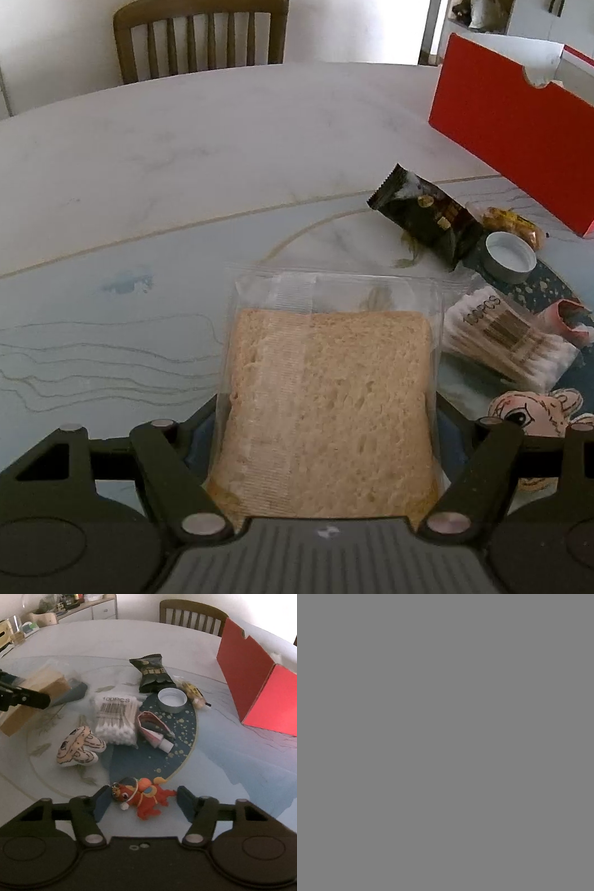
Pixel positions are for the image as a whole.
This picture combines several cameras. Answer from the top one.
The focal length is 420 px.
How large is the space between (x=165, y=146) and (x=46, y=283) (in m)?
0.172

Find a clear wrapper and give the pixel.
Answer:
[324,408]

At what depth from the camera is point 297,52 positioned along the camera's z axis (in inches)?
42.81

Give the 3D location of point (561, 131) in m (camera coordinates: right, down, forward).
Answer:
(0.218, -0.140, 0.276)

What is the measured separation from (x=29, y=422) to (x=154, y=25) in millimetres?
1058

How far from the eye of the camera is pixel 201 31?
36.71 inches

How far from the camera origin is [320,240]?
10.99 inches

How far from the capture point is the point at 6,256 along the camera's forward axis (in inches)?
10.25

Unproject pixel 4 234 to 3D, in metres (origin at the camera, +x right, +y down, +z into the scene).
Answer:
(-0.239, -0.051, 0.275)

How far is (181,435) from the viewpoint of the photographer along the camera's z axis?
0.346ft

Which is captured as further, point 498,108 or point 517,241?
point 498,108

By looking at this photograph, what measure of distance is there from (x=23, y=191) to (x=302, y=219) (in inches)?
10.10

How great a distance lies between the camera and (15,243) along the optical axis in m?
0.268

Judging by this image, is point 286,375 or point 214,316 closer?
point 286,375

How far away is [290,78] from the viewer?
46.0 centimetres

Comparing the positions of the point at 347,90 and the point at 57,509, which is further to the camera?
the point at 347,90

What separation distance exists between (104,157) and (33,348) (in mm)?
204

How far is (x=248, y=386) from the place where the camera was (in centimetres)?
13.5
